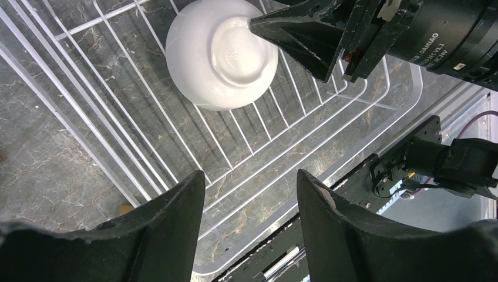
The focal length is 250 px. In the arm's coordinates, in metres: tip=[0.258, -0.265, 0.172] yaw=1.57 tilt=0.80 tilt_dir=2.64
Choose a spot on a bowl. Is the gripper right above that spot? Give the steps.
Bowl: pixel (220, 56)
Spot straight below the gripper: (188, 132)
Error right in the image ≈ 0.013 m
Error up in the image ≈ 0.076 m
Image right, in the arm's axes = (cos(yaw), sin(yaw)) = (cos(1.57), sin(1.57)) = (0.001, 1.000)
Image up, in the arm's axes = (-sin(yaw), cos(yaw)) = (-1.000, 0.001)
Move = error right · image right + error up · image up = 0.013 · (0.001, 1.000) + 0.076 · (-1.000, 0.001) = (-0.076, 0.013) m
Goal = tip + move = (0.258, -0.265) + (-0.076, 0.013) = (0.182, -0.252) m
Distance to move = √((-0.076)² + 0.013²) = 0.077 m
Lined up (within 0.02 m)? 0.077 ≥ 0.02, so no
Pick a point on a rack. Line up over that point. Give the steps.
Rack: pixel (117, 106)
Spot straight below the gripper: (188, 132)
Error right in the image ≈ -0.070 m
Error up in the image ≈ 0.033 m
Image right, in the arm's axes = (cos(yaw), sin(yaw)) = (cos(1.57), sin(1.57)) = (0.001, 1.000)
Image up, in the arm's axes = (-sin(yaw), cos(yaw)) = (-1.000, 0.001)
Move = error right · image right + error up · image up = -0.070 · (0.001, 1.000) + 0.033 · (-1.000, 0.001) = (-0.033, -0.070) m
Goal = tip + move = (0.258, -0.265) + (-0.033, -0.070) = (0.225, -0.335) m
Distance to move = √((-0.033)² + (-0.070)²) = 0.077 m
Lined up before moving (within 0.02 m)? 0.077 ≥ 0.02, so no
